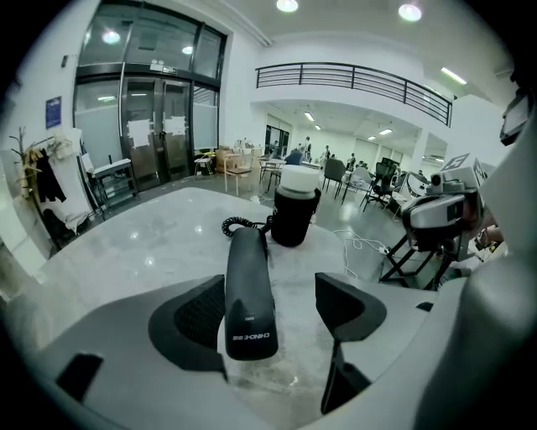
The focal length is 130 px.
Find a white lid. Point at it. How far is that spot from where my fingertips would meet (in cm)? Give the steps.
Where the fingertips would meet: pixel (277, 273), depth: about 11.0 cm
White lid: pixel (297, 178), depth: about 22.1 cm
Forward = object depth - fingertip depth = 22.1 - 11.0 = 11.1 cm
Right of the fingertips: about 4.3 cm
Down from the fingertips: about -12.0 cm
Total distance = sqrt(forward^2 + right^2 + down^2) = sqrt(11.1^2 + 4.3^2 + (-12.0)^2) = 16.9 cm
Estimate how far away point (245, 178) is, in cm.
303.0
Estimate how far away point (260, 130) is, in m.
3.817
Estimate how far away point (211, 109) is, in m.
2.513
